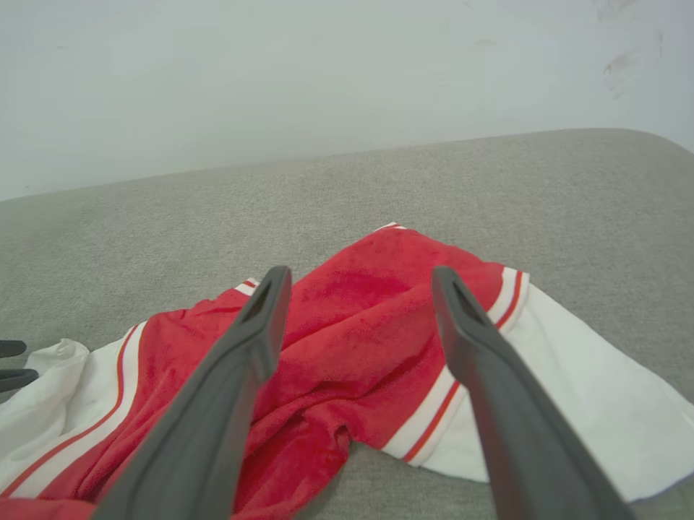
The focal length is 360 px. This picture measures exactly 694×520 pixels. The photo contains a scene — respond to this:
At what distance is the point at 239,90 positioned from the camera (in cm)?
57.2

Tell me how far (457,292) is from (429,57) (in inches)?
21.08

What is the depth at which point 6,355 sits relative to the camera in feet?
0.81

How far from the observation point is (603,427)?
0.559ft

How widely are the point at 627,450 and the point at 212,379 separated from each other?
0.20m

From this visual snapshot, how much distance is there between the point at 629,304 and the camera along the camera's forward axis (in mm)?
219

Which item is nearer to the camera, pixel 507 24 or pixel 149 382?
pixel 149 382

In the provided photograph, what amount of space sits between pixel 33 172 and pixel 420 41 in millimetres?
785

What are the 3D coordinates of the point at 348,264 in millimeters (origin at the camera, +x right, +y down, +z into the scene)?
(1, 3, 218)

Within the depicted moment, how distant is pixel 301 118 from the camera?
0.60 meters

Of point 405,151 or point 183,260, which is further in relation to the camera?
point 405,151

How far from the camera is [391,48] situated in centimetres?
51.5

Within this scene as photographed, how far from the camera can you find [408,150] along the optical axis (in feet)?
1.42

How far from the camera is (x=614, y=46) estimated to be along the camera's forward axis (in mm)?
487

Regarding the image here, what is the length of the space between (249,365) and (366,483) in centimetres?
13.2

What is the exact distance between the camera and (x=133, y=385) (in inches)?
8.62

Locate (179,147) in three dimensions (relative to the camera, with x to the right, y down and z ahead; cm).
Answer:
(-30.7, -20.7, 64.8)

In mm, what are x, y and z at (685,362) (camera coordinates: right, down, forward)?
(192, 58, 189)

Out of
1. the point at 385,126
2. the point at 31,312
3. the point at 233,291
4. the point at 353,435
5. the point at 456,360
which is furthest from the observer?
the point at 385,126

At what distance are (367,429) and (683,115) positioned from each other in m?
0.73

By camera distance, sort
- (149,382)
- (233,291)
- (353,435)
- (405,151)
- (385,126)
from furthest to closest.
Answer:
(385,126) > (405,151) > (233,291) > (149,382) > (353,435)

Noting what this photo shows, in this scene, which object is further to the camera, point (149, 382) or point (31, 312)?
point (31, 312)

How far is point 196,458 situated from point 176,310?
0.22m
